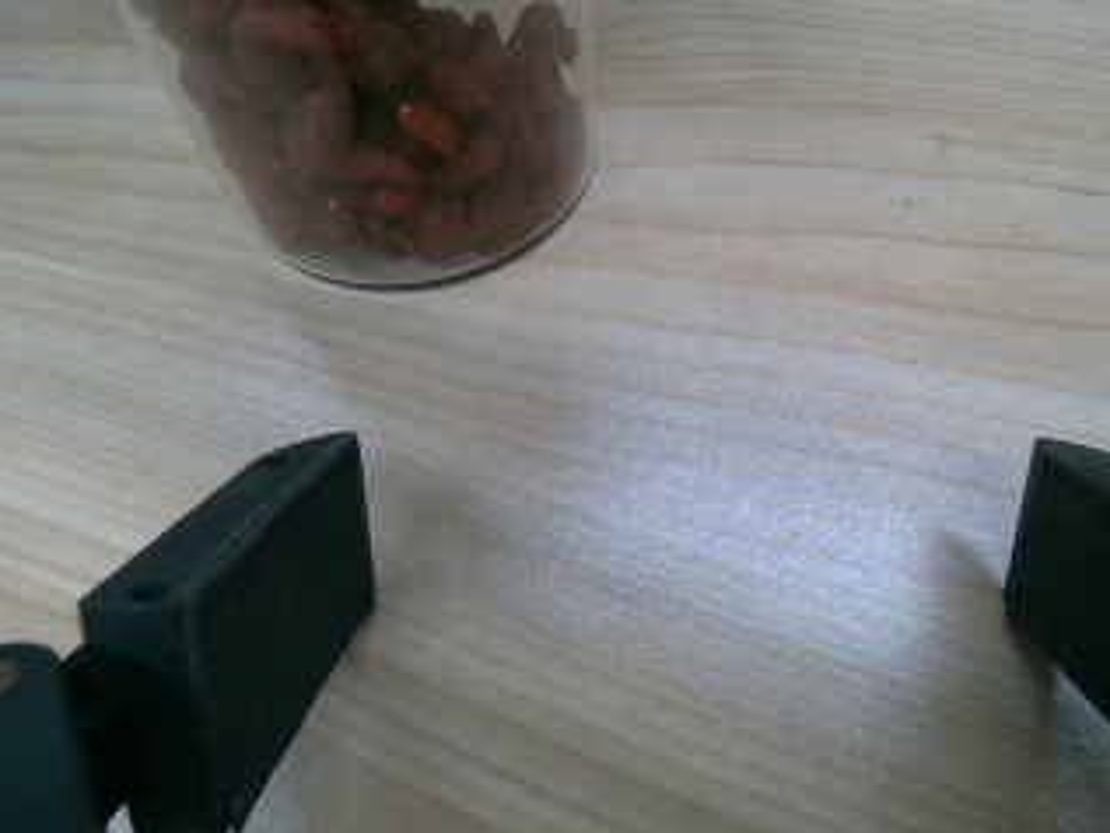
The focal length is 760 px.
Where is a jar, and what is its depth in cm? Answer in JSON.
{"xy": [383, 113], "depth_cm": 9.8}
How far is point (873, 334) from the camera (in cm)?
12.0
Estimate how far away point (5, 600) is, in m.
0.099
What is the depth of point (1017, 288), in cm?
12.4
